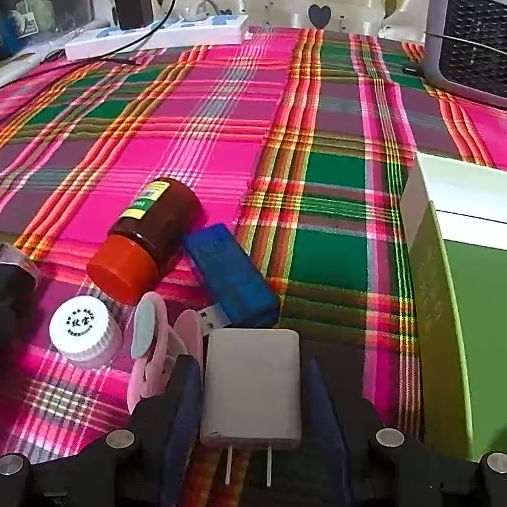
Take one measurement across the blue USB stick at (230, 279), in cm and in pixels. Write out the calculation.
Physical span ~ 2.1 cm
Edge pixels: (211, 293), (253, 264)
Apparent span = sqrt((253 - 211)**2 + (293 - 264)**2) = 51 px
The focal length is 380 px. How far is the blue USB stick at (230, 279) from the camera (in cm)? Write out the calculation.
Distance from the camera = focal length * physical span / apparent span = 380 * 2.1 / 51 = 15.6 cm
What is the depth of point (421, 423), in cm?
12.4
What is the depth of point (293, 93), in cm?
29.7
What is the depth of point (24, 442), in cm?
12.1
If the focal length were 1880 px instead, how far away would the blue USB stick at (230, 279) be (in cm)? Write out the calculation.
Distance from the camera = focal length * physical span / apparent span = 1880 * 2.1 / 51 = 77.4 cm
